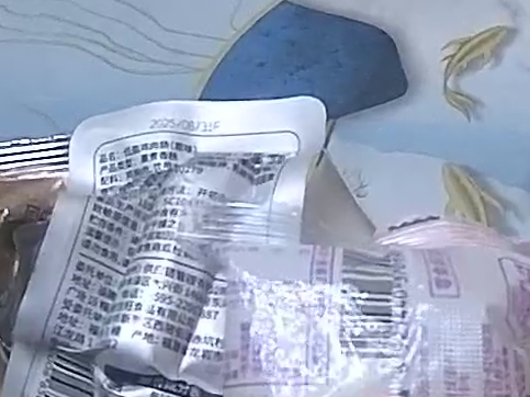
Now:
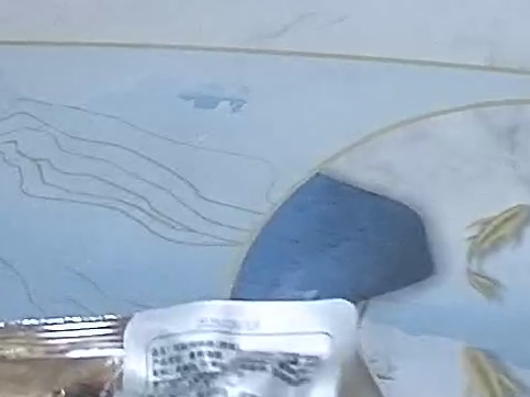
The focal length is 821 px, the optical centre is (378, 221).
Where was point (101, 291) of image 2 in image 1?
[56, 124]
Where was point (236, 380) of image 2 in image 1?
[194, 176]
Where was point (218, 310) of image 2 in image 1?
[173, 111]
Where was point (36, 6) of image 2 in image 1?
out of view
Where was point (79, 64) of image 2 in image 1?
out of view
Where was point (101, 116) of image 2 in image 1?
out of view
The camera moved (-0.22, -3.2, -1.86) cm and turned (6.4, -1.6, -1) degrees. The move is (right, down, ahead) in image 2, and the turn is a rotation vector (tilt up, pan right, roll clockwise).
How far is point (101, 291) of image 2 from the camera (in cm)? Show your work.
In image 1: (56, 124)
Lens distortion: too large to triangulate
Depth by eye ≈ 30.3 cm
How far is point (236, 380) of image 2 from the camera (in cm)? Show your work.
In image 1: (194, 176)
Lens distortion: small
Corrected for the turn = (194, 176) rotated by (-6.4, 1.6, 1) degrees = (218, 265)
Disparity in y = 265 − 380 = -115 px
Pixels from centre = 265 − 221 = 44 px
Depth = (focal length × move down − pixels from centre × move ahead) / disparity = (821 × (-3.2) − 44 × (-1.86)) / (-115) = (-2627.2 − (-81.84)) / (-115) = -2545.36 / (-115) = 22.1 cm
